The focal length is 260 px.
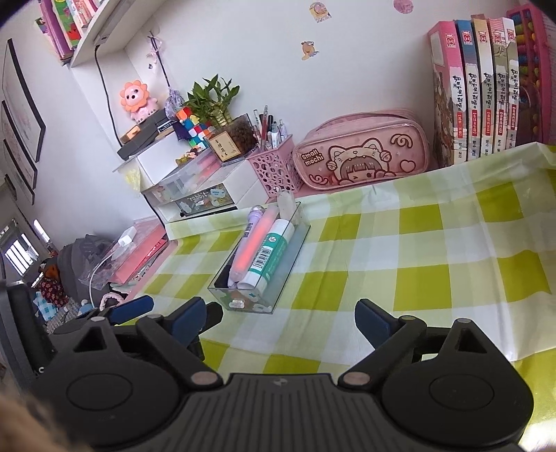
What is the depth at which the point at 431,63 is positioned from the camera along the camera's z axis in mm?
284

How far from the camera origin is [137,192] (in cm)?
45.1

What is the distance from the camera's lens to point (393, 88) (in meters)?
0.343

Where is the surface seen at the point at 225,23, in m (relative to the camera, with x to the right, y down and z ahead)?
(-0.103, -0.407, 0.347)

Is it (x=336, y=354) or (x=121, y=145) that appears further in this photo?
(x=121, y=145)

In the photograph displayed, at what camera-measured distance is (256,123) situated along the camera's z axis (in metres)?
0.482

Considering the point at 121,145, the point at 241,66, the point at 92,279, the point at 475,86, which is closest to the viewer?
the point at 475,86

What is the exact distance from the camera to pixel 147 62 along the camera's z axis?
17.32 inches

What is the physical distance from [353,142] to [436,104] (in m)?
0.158

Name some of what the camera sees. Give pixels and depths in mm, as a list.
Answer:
- checked tablecloth (434, 250): 237 mm

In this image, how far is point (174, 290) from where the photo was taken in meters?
0.405

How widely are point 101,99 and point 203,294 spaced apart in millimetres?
475

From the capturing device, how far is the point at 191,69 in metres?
0.428

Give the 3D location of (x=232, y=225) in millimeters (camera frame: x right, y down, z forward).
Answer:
(-85, -29, 463)

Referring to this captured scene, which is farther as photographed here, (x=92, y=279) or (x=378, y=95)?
(x=92, y=279)

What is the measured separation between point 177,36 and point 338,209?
0.485 meters

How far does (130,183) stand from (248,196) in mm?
250

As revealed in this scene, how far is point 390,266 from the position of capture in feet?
0.828
